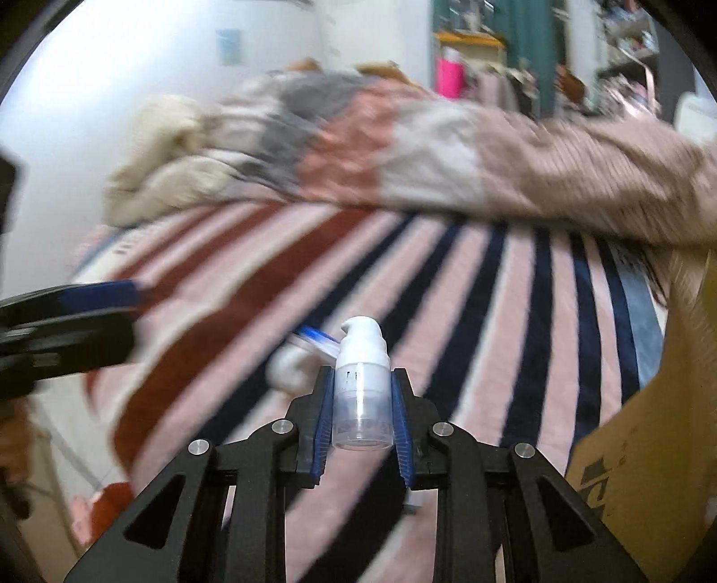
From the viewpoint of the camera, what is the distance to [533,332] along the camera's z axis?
0.233m

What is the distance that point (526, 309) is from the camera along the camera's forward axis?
0.837 ft

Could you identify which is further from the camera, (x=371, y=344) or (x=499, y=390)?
(x=499, y=390)

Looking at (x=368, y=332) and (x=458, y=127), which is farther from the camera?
(x=458, y=127)

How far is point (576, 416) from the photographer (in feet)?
0.537

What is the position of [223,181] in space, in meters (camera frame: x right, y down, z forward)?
(-0.292, -0.272, 0.509)

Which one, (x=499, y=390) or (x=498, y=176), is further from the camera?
(x=498, y=176)

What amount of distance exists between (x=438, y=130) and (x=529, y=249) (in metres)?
0.237

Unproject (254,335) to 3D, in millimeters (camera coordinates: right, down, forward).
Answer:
(-100, 28, 255)

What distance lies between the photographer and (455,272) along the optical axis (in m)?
0.305

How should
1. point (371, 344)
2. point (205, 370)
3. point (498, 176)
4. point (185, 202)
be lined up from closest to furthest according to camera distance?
point (371, 344)
point (205, 370)
point (498, 176)
point (185, 202)

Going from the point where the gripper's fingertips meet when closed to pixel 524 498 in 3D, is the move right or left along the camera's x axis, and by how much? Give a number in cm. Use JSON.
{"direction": "right", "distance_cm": 3.9}

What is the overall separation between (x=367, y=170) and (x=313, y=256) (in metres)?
0.182

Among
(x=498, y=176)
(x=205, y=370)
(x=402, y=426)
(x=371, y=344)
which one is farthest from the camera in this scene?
(x=498, y=176)

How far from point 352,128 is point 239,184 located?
0.857ft

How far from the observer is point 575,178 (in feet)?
0.860

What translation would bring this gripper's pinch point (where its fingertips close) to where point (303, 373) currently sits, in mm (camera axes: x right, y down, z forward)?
(-42, 14, 71)

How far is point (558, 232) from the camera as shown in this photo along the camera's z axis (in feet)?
1.207

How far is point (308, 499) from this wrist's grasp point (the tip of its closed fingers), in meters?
0.102

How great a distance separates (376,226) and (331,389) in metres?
0.324

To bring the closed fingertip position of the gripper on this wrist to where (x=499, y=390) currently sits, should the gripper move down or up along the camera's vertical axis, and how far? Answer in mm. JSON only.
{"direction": "down", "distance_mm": 32}

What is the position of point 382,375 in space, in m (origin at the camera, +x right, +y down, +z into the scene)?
(0.010, 0.027, 0.105)

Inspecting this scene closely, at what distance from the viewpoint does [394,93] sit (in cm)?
48.8

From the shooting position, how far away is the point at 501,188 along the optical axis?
33.3 cm

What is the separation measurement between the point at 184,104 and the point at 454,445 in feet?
2.770

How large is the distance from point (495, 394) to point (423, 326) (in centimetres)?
9.2

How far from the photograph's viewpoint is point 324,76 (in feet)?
1.623
